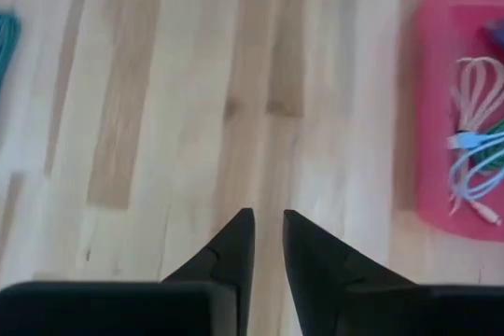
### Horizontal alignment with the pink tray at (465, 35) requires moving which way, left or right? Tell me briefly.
Right for the pink tray at (465, 35).

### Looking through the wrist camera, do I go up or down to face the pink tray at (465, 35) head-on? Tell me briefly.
Should be up.

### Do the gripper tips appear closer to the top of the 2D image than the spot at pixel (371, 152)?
No.

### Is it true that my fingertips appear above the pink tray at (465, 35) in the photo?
No.

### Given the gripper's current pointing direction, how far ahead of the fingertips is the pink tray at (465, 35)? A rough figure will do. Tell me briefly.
The pink tray at (465, 35) is 25 centimeters ahead.

